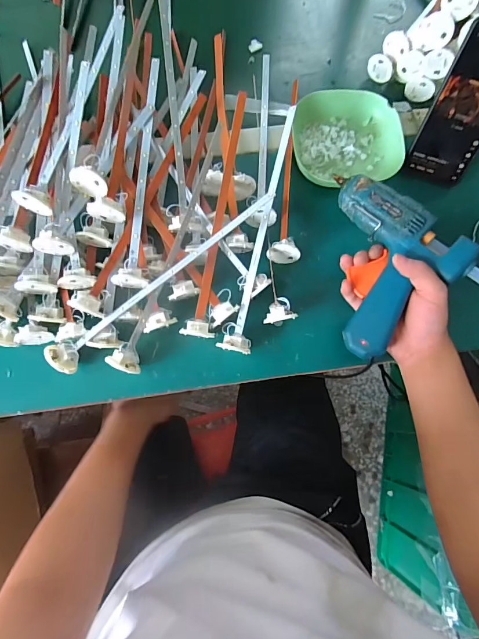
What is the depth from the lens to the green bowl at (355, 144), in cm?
47.6
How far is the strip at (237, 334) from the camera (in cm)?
41.5
